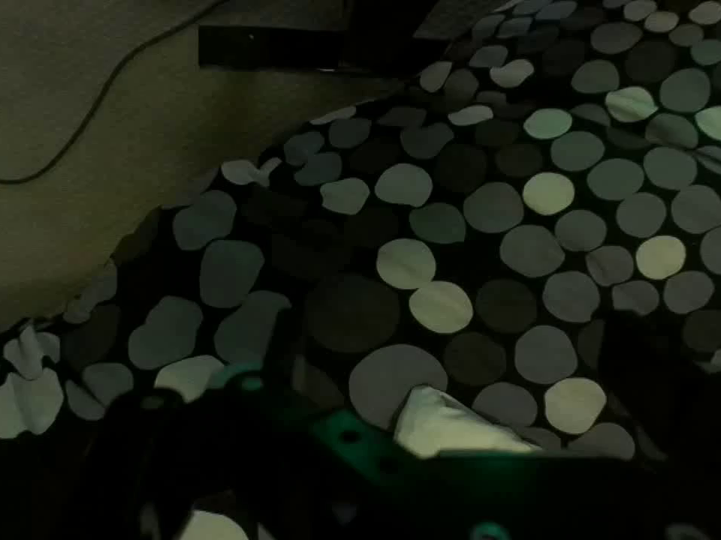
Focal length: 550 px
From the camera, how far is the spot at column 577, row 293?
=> The camera is 492 mm from the spot at column 577, row 293.
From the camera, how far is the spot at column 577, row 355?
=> The camera is 488 mm from the spot at column 577, row 355.
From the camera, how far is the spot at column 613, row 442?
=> The camera is 497 mm from the spot at column 613, row 442.
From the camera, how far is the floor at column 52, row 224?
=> The camera is 1194 mm from the floor at column 52, row 224.
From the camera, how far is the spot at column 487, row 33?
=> The camera is 579 mm from the spot at column 487, row 33.
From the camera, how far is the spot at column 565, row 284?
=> The camera is 492 mm from the spot at column 565, row 284.
